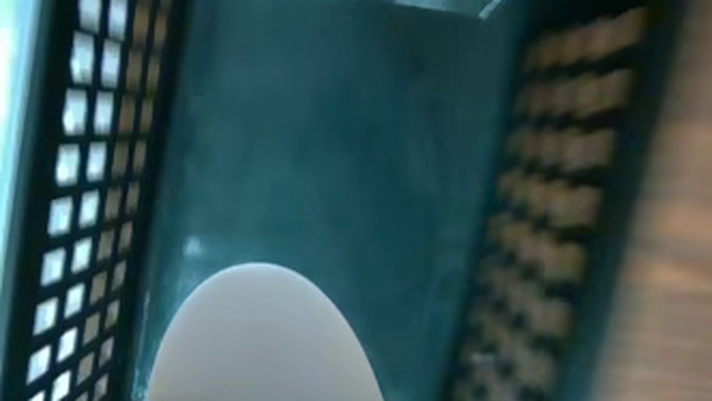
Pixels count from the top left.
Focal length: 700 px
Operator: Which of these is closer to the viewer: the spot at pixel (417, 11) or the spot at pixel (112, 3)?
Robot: The spot at pixel (112, 3)
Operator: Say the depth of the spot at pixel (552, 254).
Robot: 17 cm
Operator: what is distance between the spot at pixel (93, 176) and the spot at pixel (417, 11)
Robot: 11 cm
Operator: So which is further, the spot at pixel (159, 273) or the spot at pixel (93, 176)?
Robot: The spot at pixel (159, 273)
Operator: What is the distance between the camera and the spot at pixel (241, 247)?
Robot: 22 cm
